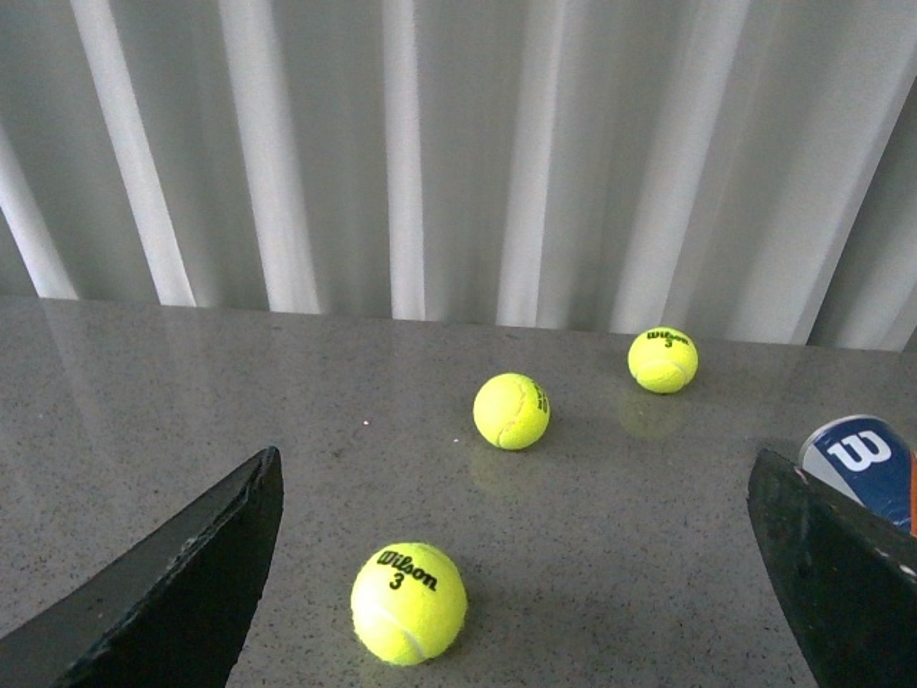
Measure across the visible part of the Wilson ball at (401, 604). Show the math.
True span ≈ 6.8 cm
Endpoints: (350, 604), (467, 604)
Apparent span = 467 - 350 = 117 px
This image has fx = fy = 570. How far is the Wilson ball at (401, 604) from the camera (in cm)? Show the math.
Depth = focal length * true span / apparent span = 570 * 6.8 / 117 = 33.1 cm
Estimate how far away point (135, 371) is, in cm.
58.9
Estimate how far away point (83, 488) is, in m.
0.45
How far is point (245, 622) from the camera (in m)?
0.09
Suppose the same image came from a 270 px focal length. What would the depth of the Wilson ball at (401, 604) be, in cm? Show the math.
Depth = focal length * true span / apparent span = 270 * 6.8 / 117 = 15.7 cm
